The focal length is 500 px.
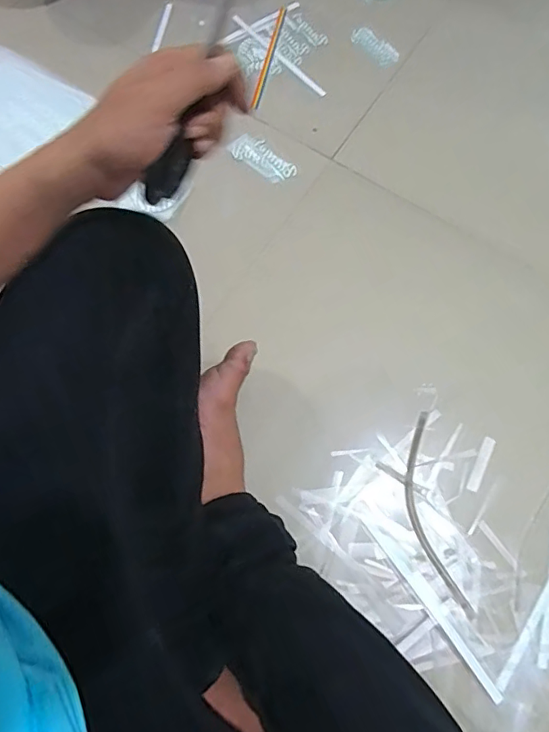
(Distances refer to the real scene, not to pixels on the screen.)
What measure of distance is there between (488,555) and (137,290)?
47.4cm

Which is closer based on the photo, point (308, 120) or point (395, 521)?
point (395, 521)

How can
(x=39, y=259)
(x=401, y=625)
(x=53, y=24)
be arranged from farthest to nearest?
1. (x=53, y=24)
2. (x=401, y=625)
3. (x=39, y=259)

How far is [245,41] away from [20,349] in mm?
635

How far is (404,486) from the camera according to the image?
600mm

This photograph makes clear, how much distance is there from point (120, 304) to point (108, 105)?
179 mm

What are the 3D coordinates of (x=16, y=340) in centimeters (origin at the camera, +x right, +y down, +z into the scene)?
(-22.1, -2.3, 42.5)

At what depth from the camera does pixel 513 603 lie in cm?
57.3

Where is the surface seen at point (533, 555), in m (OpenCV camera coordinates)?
(0.289, 0.209, 0.585)

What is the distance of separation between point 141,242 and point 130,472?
0.206 meters

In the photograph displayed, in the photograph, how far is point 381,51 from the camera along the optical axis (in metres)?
0.772

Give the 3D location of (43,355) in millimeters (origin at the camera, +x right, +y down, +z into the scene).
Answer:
(-201, -10, 433)

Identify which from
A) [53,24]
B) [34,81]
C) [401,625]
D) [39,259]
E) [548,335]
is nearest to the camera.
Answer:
[39,259]

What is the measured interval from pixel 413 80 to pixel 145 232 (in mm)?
585

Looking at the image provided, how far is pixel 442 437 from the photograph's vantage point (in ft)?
2.017

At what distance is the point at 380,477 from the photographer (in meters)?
0.603

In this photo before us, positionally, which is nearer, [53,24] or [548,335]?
[548,335]

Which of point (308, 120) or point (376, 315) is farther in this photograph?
point (308, 120)

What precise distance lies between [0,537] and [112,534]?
0.089 m

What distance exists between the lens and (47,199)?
342 millimetres

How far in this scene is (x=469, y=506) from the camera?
1.951ft

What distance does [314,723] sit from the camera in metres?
0.389

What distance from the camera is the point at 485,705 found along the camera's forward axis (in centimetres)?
54.8
